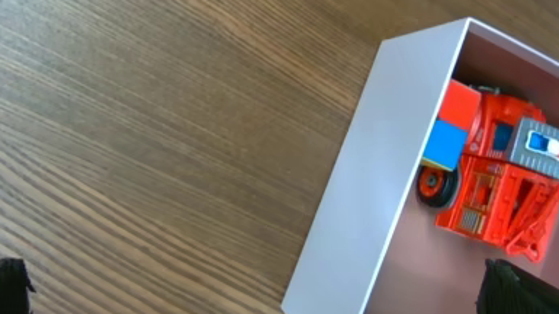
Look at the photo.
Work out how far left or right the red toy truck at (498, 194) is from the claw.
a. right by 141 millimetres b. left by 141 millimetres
a. right by 141 millimetres

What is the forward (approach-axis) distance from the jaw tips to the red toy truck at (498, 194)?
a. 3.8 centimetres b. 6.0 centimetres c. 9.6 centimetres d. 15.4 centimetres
d. 15.4 centimetres

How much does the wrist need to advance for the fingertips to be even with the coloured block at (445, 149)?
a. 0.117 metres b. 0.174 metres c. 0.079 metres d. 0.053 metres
b. 0.174 metres

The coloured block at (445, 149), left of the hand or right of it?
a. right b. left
a. right

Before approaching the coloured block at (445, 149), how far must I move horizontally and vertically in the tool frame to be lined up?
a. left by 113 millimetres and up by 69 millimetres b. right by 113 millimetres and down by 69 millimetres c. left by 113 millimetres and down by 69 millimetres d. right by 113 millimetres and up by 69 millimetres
b. right by 113 millimetres and down by 69 millimetres

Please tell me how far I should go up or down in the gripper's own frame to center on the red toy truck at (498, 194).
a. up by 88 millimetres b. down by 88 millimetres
b. down by 88 millimetres

